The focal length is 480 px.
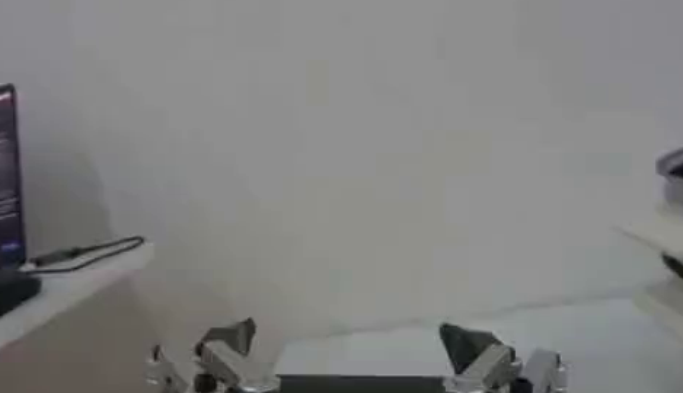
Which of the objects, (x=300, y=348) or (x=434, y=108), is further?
(x=300, y=348)

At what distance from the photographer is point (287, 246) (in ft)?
2.40

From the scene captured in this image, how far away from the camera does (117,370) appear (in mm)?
826

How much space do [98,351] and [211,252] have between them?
11.86 inches

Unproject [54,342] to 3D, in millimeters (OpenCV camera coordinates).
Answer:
(-519, 265, 839)

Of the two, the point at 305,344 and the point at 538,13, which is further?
the point at 305,344

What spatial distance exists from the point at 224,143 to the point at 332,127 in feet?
0.54

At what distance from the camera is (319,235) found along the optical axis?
719 millimetres

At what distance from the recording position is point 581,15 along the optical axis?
24.15 inches

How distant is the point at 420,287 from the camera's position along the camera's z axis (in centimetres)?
70.7

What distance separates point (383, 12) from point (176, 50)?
0.30m

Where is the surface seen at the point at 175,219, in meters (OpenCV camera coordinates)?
(-0.264, 0.036, 0.752)

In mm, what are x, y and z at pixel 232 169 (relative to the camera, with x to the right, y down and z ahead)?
(-165, -40, 723)

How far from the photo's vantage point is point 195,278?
2.513 feet

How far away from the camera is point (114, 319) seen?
31.76 inches

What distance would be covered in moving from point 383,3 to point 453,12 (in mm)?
92

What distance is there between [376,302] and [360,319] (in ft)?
0.12

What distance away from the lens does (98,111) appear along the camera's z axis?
2.433 feet

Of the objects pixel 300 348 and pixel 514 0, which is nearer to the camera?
pixel 514 0

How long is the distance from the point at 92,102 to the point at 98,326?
0.38m

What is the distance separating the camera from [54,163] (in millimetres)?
770
